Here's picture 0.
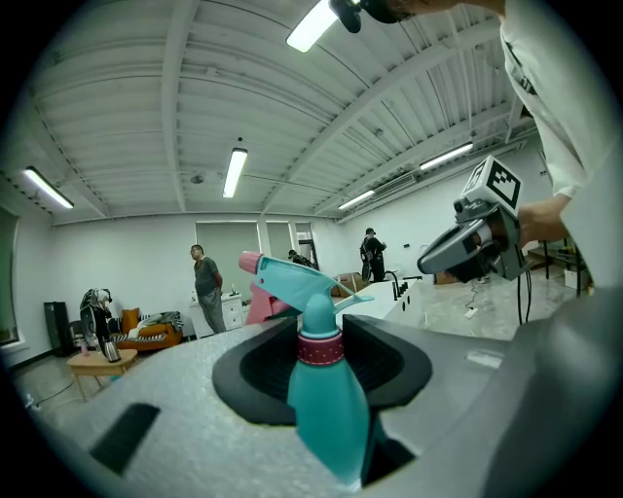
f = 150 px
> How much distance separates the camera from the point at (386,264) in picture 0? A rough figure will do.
4.6 meters.
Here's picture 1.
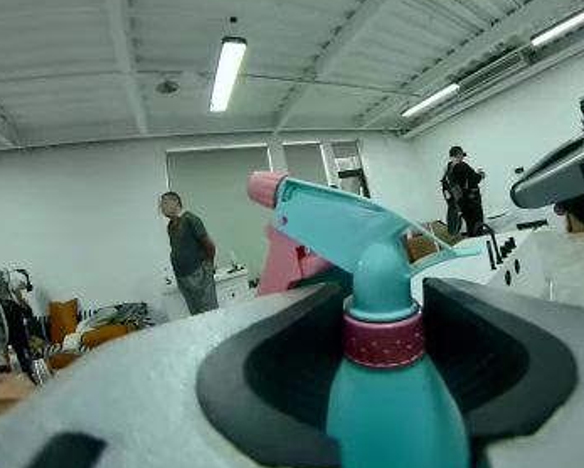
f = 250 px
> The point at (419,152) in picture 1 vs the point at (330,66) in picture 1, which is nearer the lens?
The point at (330,66) in picture 1.
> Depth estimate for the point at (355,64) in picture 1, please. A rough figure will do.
2.6 meters.
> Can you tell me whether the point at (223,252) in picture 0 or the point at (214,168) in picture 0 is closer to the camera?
The point at (214,168) in picture 0.
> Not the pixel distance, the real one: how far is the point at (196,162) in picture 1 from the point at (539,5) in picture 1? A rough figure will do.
5.0 meters.
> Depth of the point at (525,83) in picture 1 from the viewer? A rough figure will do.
2.4 meters.
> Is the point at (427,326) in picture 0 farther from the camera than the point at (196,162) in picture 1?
No.
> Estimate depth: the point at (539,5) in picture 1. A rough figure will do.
1.1 meters.
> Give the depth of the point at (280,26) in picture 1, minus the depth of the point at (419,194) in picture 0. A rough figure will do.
-1.7 meters.
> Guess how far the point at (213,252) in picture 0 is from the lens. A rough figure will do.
3.1 meters.
